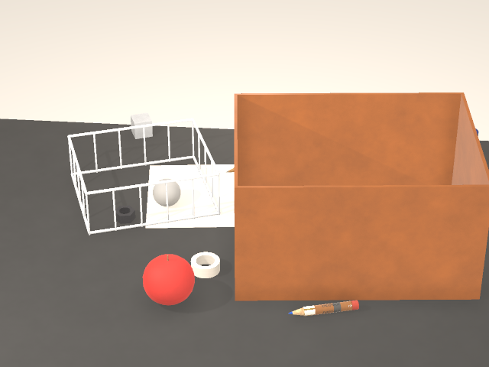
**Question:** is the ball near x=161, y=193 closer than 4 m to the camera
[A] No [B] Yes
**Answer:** [B]

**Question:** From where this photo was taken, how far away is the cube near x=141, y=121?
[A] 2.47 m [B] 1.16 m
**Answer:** [A]

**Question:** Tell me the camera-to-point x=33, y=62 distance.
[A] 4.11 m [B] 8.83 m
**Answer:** [A]

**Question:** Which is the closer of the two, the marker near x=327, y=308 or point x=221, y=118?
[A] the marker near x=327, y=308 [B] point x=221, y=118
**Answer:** [A]

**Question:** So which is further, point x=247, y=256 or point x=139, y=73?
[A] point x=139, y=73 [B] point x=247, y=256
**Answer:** [A]

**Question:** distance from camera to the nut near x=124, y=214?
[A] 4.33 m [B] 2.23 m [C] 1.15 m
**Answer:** [B]

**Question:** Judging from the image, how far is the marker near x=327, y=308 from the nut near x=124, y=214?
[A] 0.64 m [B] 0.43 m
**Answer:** [B]

